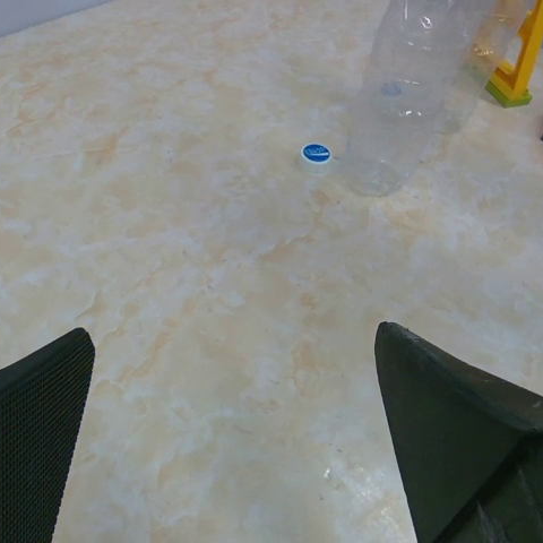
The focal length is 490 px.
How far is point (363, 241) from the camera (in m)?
0.405
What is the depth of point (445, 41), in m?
0.334
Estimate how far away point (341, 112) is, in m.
0.513
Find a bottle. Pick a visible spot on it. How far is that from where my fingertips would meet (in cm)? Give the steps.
Where the fingertips would meet: pixel (235, 335), depth ≈ 14.9 cm
Bottle: pixel (429, 27), depth ≈ 33.0 cm
Forward = object depth − fingertip depth = 33.0 − 14.9 = 18.1 cm
Right of the fingertips ≈ 13.2 cm
Down from the fingertips ≈ -18.5 cm
Distance = √(forward² + right² + down²) = √(18.1² + 13.2² + (-18.5)²) = 29.1 cm
